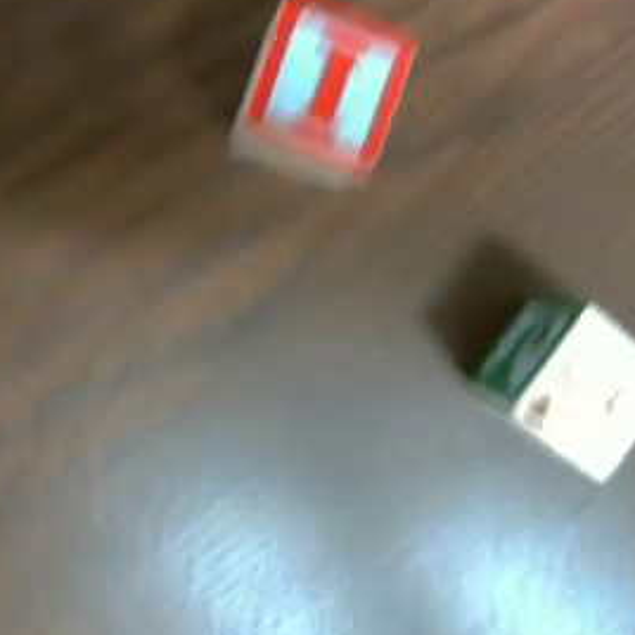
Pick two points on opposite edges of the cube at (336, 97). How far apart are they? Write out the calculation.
Actual size ~ 3.1 cm
Endpoints: (254, 67), (392, 117)
Size in the image = sqrt((392 - 254)**2 + (117 - 67)**2) = 147 px
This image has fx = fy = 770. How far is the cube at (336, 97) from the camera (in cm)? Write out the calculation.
Depth = focal length * actual size / size in the image = 770 * 3.1 / 147 = 16.2 cm
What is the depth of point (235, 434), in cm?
20.0
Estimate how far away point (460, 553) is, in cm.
21.2
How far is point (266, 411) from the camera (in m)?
0.200
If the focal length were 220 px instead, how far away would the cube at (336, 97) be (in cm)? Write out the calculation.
Depth = focal length * actual size / size in the image = 220 * 3.1 / 147 = 4.6 cm
